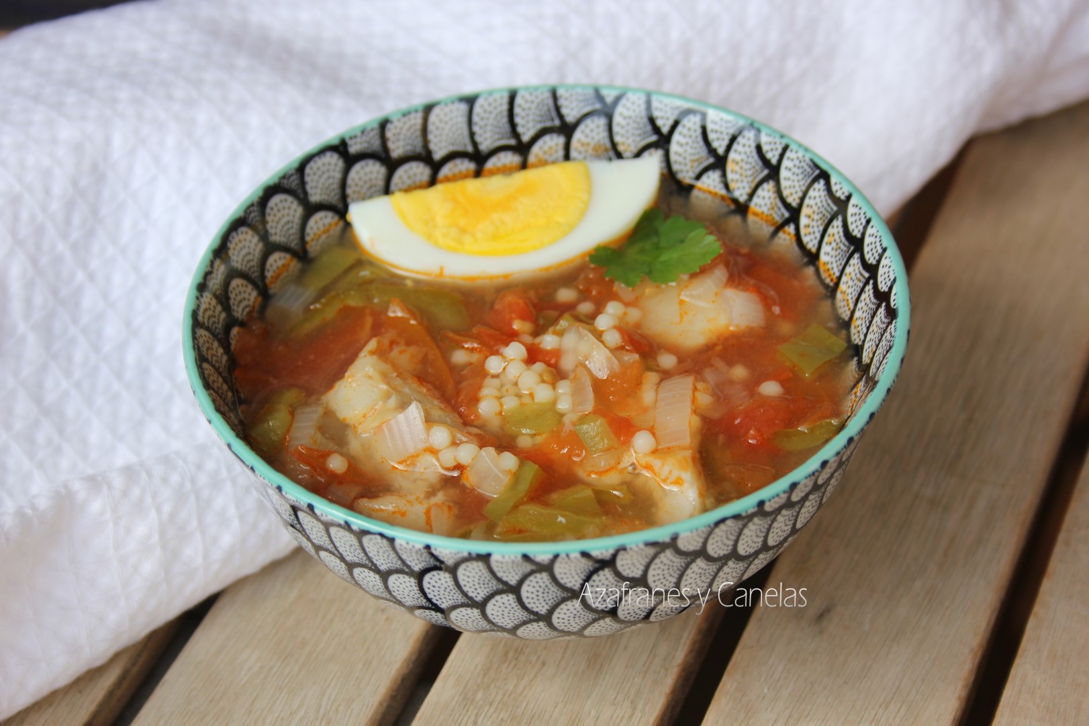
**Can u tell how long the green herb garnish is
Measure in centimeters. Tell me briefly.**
From one end to the other, the green herb garnish is roughly 2.5 cm.

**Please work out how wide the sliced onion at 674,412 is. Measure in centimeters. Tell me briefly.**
The real width of the sliced onion at 674,412 is roughly 0.6 cm.

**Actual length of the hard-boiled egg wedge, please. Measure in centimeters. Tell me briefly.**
The longest side of the hard-boiled egg wedge is approximately 5.9 cm.

